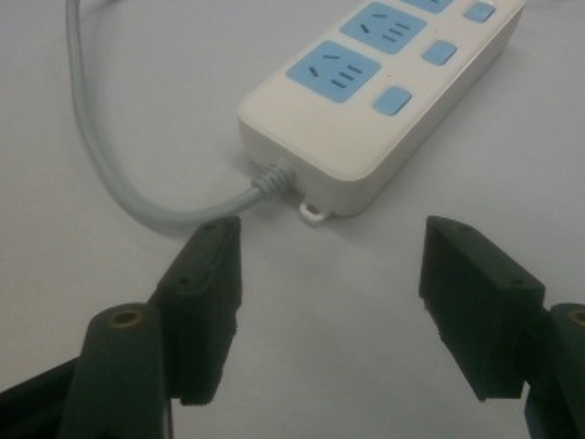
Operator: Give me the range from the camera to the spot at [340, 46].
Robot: 20 centimeters
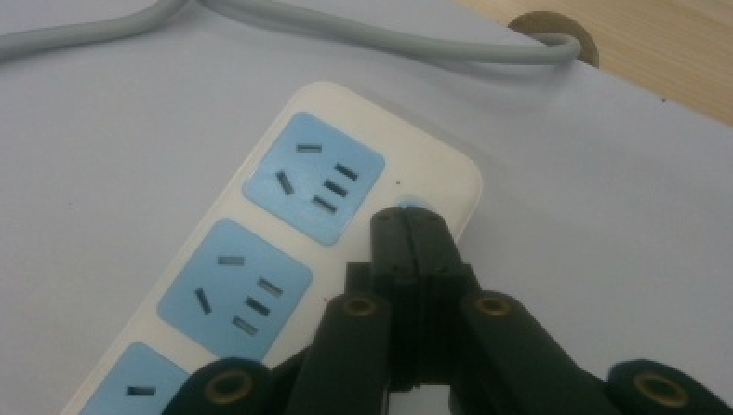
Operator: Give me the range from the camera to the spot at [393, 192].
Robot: 13 centimeters
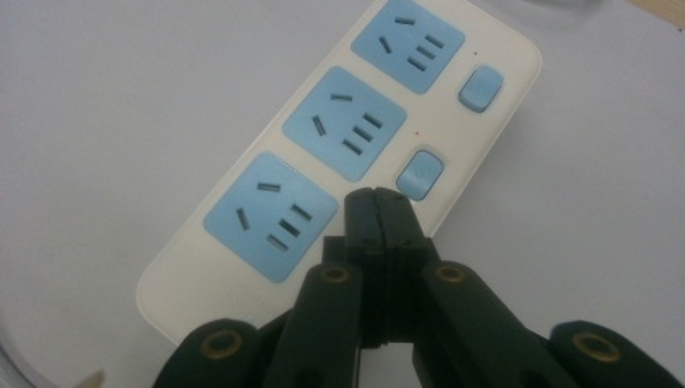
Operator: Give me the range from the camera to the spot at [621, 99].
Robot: 17 centimeters
